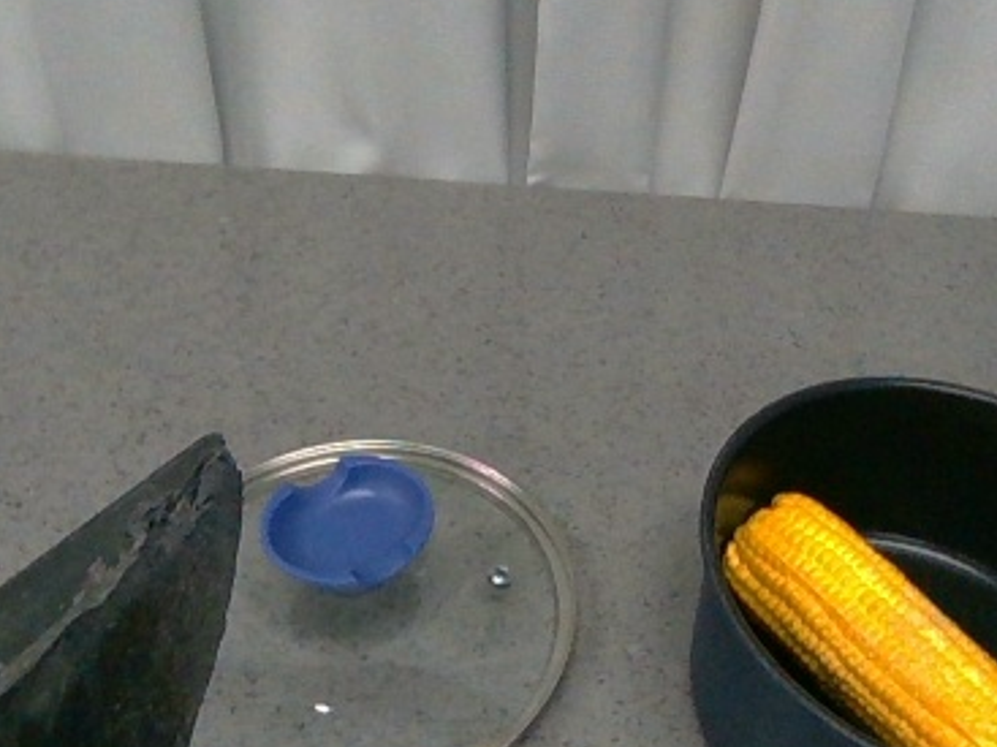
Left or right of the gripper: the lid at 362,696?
left

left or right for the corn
right

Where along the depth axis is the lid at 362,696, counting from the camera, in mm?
388

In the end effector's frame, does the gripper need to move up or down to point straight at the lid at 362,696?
down

